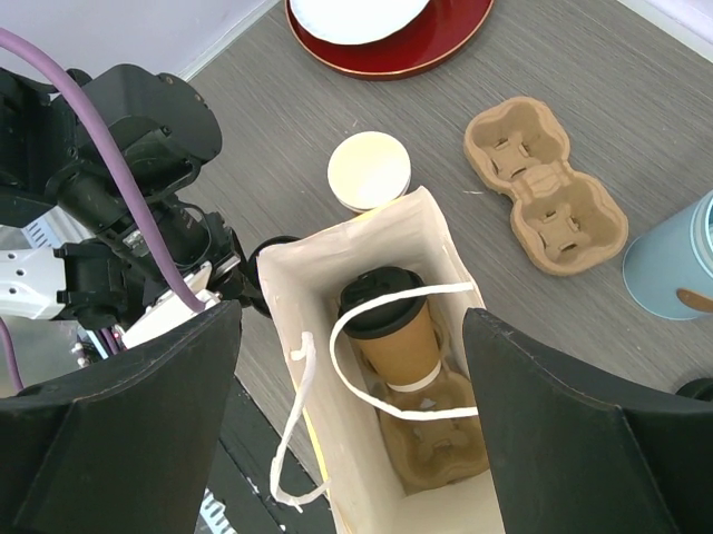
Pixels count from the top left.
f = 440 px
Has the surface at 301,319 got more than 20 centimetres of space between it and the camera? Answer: Yes.
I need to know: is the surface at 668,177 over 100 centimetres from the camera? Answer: No.
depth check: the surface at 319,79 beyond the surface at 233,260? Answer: Yes.
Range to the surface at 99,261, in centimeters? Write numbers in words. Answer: Forty-six centimetres.
